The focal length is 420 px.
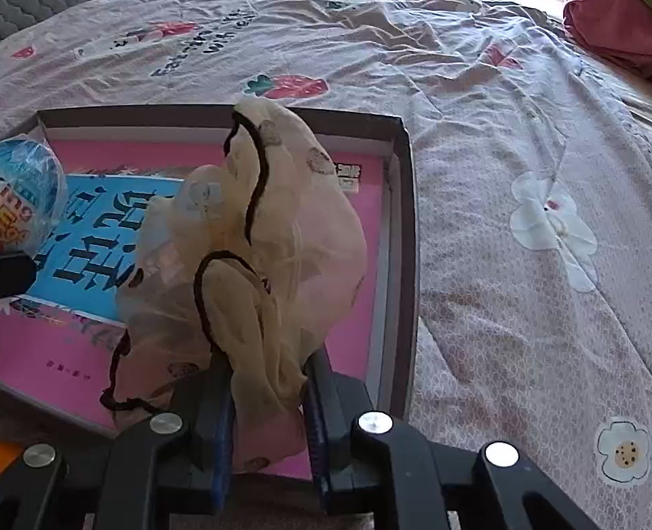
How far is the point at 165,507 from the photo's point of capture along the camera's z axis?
0.065m

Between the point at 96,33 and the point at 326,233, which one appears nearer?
the point at 326,233

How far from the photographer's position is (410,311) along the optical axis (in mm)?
147

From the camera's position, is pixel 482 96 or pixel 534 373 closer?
pixel 534 373

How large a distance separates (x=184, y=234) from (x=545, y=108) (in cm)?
38.6

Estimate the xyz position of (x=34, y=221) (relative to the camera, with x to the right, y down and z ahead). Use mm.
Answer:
(-119, -16, 140)

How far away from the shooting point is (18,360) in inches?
5.81

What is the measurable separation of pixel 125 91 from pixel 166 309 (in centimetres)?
34.5

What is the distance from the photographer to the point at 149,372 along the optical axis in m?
0.120

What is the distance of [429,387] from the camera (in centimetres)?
16.0

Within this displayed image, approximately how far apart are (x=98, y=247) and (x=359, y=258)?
0.165 meters

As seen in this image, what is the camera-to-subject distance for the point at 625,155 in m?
0.290

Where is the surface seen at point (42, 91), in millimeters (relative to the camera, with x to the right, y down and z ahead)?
(-311, -191, 355)

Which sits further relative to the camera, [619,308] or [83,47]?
[83,47]

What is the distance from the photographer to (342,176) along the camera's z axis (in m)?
0.255

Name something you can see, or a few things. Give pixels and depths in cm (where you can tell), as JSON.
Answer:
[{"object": "foil-wrapped chocolate egg", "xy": [1, 206], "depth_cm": 12.6}, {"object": "shallow grey tray", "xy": [401, 236]}]

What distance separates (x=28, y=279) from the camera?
139 millimetres

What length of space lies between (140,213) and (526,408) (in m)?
0.225
